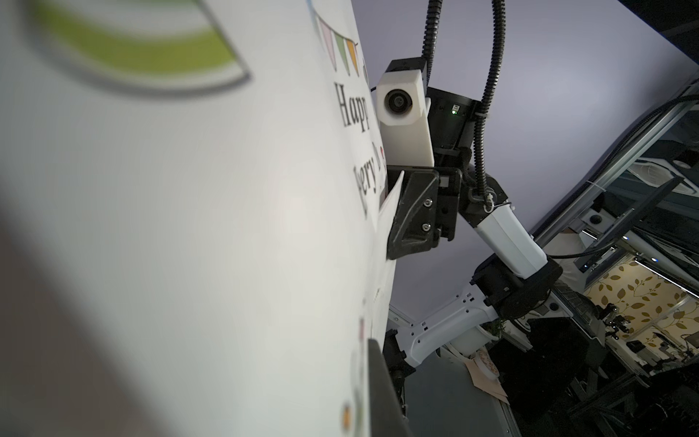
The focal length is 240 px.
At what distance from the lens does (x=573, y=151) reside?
0.621m

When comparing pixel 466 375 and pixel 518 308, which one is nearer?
pixel 518 308

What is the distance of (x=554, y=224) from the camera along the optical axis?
657 millimetres

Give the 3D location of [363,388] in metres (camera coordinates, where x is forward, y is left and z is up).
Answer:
(0.084, -0.004, -0.055)

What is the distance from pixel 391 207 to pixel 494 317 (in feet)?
1.318

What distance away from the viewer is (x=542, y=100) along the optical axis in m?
0.597

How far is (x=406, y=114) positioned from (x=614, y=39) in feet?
2.368

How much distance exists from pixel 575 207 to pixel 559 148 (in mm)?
150

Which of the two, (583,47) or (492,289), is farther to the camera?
(583,47)

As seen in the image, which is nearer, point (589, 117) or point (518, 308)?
point (518, 308)

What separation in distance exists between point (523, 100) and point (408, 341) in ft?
1.960

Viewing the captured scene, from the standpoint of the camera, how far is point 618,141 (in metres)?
0.599

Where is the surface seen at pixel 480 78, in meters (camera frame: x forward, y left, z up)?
(0.603, -0.315, 0.315)

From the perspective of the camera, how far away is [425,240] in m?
0.188

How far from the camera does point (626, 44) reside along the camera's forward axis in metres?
0.543

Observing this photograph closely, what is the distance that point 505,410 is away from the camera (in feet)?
2.531

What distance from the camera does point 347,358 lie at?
3.22 inches

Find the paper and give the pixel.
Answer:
[226, 227]
